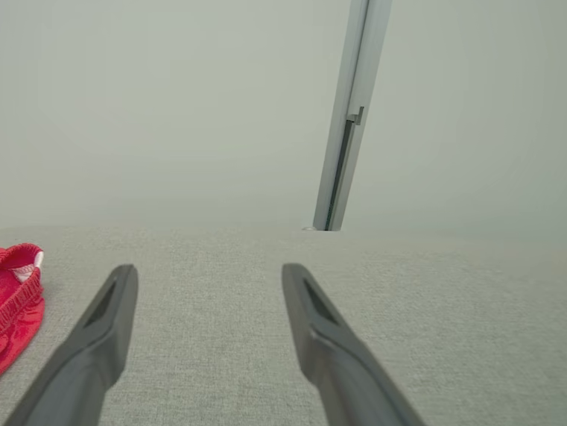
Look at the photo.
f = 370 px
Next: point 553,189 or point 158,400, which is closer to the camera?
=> point 158,400
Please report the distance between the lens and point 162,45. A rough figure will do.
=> around 698 mm
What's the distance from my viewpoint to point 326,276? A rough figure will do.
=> around 388 mm
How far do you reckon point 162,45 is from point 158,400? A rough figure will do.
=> around 671 mm
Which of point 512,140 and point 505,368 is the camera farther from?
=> point 512,140
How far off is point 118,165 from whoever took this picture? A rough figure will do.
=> around 768 mm
